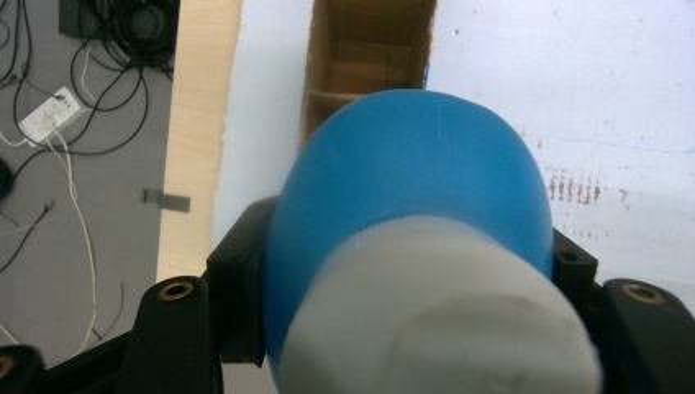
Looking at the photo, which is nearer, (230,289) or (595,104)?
(230,289)

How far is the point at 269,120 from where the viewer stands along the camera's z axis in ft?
1.526

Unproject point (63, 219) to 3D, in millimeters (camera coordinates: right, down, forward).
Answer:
(-963, 73, 1192)

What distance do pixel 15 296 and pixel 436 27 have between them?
157.8 centimetres

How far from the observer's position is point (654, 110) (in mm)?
436

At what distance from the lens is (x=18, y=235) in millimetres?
1204

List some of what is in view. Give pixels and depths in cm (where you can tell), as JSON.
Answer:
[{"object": "floor", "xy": [120, 201], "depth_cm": 117.8}, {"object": "open cardboard box", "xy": [369, 50], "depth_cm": 44.3}, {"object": "bottle", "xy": [410, 179]}]

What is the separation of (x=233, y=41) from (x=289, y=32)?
0.078 m

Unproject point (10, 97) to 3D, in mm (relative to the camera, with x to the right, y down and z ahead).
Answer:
(-1112, -328, 1166)

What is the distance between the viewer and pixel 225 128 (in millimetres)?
472

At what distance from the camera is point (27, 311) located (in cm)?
121.9

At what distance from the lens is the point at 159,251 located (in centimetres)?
50.4

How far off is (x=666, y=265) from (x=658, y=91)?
0.219 m

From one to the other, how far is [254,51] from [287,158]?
0.144 meters

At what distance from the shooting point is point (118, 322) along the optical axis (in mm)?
1191

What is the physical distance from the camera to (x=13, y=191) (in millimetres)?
1193

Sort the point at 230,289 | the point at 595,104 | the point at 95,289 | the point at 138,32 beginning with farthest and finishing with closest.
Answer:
the point at 95,289, the point at 138,32, the point at 595,104, the point at 230,289

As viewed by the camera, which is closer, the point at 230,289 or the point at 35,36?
the point at 230,289
